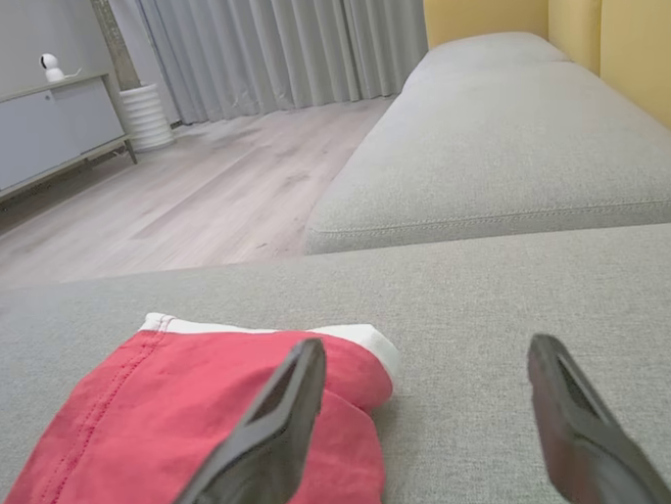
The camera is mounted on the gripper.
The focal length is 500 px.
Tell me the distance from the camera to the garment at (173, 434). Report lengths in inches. 8.6
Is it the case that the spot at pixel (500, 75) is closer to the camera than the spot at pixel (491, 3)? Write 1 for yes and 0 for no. 1
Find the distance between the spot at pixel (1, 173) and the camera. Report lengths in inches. 95.0
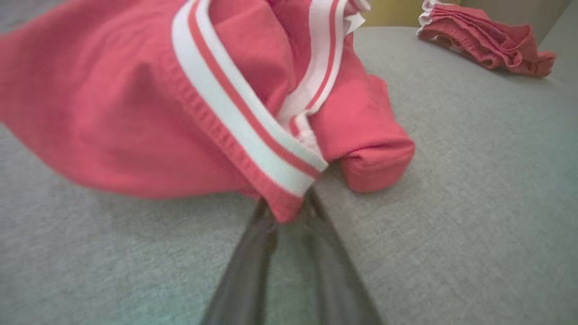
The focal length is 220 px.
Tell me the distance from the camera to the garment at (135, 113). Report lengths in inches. 3.1
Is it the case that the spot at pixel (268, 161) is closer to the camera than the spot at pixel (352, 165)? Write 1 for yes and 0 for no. 1
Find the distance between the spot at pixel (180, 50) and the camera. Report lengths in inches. 2.9
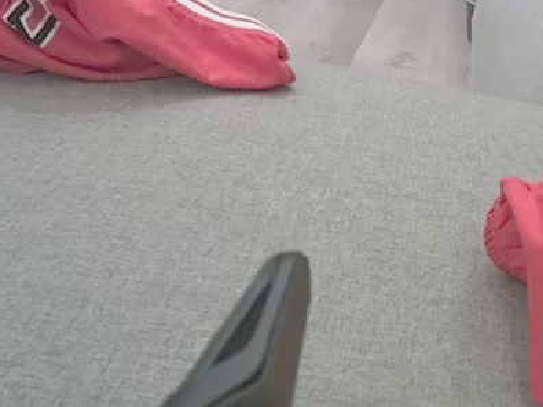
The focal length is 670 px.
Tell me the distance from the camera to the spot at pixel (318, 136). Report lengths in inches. 13.7
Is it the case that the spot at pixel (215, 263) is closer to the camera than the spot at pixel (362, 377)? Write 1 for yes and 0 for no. 0
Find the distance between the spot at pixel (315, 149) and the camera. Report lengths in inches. 13.2
